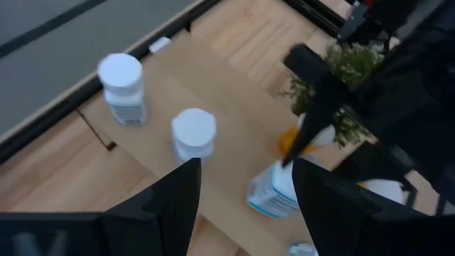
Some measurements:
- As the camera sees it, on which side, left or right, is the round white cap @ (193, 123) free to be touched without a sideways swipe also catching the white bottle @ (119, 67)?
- Right
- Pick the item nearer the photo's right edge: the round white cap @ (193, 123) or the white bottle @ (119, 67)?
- The round white cap
